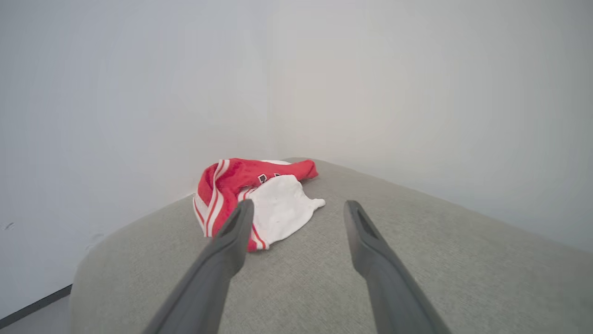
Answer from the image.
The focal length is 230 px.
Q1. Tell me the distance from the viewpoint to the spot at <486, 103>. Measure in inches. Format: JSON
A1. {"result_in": 14.8}

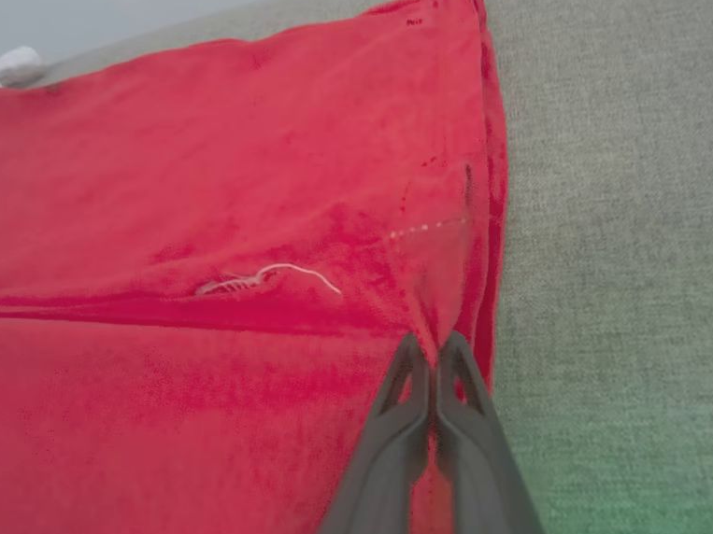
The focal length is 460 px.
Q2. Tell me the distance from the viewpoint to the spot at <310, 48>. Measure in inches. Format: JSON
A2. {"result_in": 8.3}

